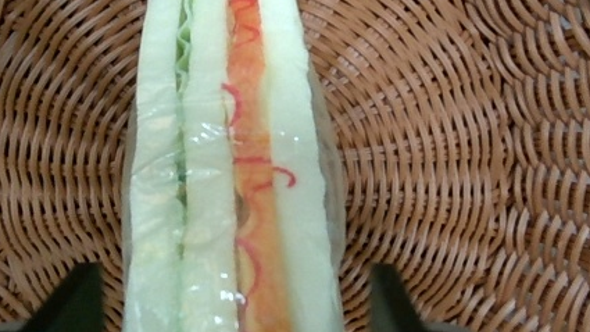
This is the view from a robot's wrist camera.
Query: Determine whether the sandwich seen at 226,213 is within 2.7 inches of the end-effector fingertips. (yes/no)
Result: Yes
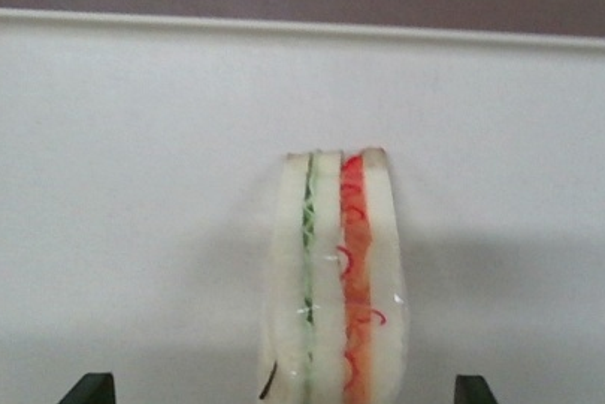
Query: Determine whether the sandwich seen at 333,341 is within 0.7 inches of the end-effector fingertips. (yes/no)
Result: No
